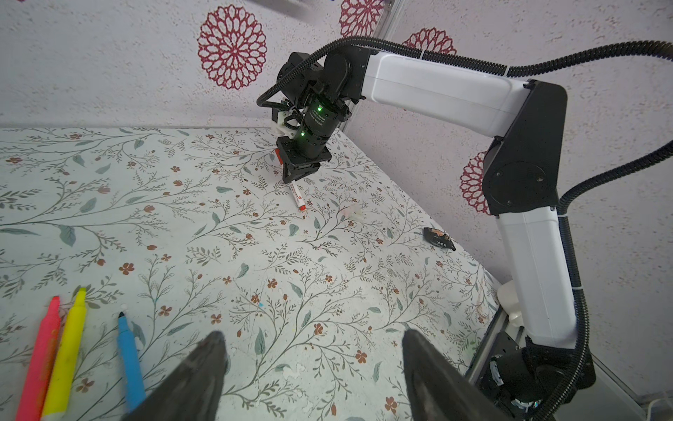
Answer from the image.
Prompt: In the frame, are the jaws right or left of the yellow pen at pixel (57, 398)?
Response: right

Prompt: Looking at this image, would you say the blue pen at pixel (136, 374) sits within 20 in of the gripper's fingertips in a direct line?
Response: Yes

